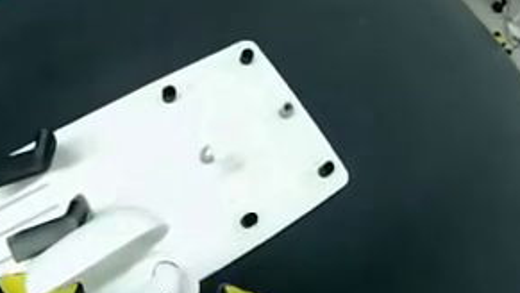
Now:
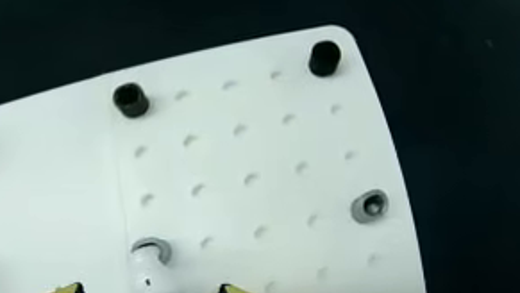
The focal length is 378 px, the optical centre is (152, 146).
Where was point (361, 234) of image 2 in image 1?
[289, 123]
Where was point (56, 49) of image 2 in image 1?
[104, 80]
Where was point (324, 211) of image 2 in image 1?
[270, 118]
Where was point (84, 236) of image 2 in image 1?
[171, 162]
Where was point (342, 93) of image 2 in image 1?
[261, 71]
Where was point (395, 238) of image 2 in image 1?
[304, 121]
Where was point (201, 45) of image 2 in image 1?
[186, 63]
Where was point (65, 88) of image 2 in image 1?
[126, 97]
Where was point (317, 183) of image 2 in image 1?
[262, 108]
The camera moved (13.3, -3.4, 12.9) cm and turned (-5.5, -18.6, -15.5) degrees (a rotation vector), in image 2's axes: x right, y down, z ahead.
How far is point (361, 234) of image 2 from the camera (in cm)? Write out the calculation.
Same point in image 1: (289, 123)
Lens distortion: too large to triangulate
Depth ≈ 12.0 cm
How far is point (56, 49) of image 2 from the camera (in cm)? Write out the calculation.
Same point in image 1: (104, 80)
Lens distortion: too large to triangulate
Depth ≈ 18.6 cm
